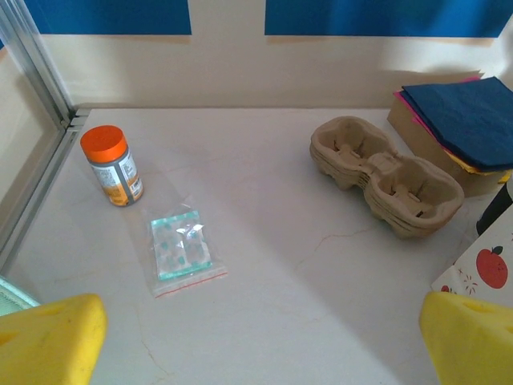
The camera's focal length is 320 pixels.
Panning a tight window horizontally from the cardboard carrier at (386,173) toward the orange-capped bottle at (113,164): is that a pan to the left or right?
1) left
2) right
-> 1
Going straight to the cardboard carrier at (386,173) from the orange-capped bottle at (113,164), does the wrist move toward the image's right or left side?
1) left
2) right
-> 2
